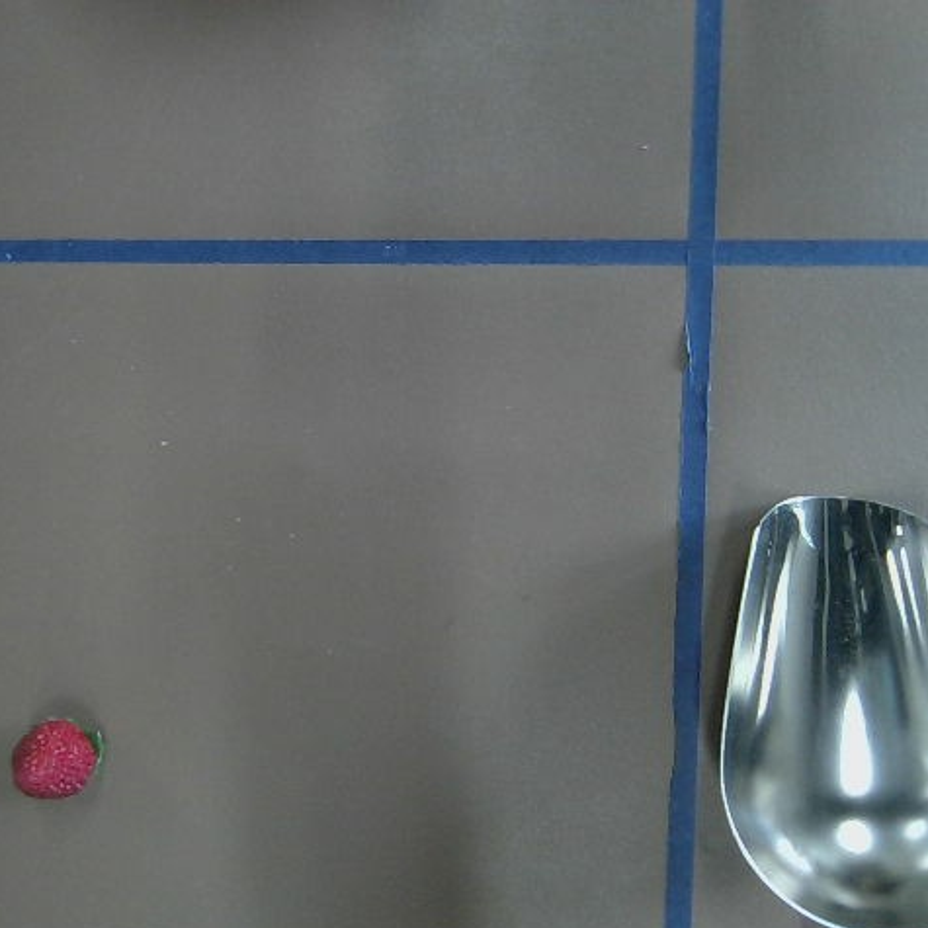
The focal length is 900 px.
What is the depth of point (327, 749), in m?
0.366
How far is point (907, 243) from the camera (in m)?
0.342
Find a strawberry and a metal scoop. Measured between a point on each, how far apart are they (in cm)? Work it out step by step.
Strawberry: pixel (55, 760), depth: about 35.3 cm
Metal scoop: pixel (858, 694), depth: about 32.4 cm
Difference in the image plane: about 30.0 cm
Depth difference = 35.3 - 32.4 = 2.9 cm
Distance = sqrt(difference in the image plane^2 + depth difference^2) = sqrt(30.0^2 + 2.9^2) = 30.1 cm
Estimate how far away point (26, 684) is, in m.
0.383
